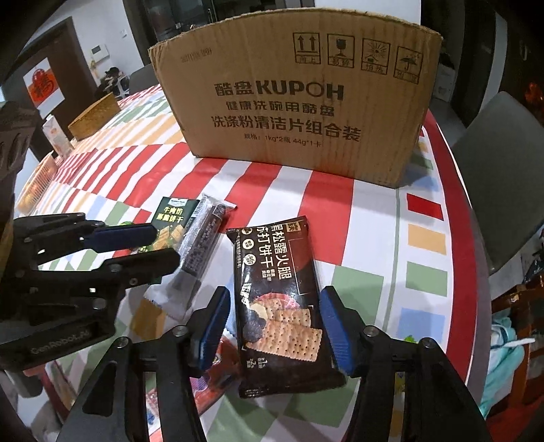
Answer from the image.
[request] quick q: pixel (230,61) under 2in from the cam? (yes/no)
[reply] No.
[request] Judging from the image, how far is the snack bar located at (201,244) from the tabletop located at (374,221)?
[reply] 5.5in.
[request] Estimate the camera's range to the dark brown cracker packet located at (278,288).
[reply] 5.0in.
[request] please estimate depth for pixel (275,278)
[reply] 5.1in.
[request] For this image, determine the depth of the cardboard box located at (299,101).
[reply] 5.2in.
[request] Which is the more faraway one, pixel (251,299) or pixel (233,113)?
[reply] Pixel (233,113).
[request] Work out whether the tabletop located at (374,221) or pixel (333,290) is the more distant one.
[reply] The tabletop located at (374,221).
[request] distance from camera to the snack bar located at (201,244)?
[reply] 6.1in.
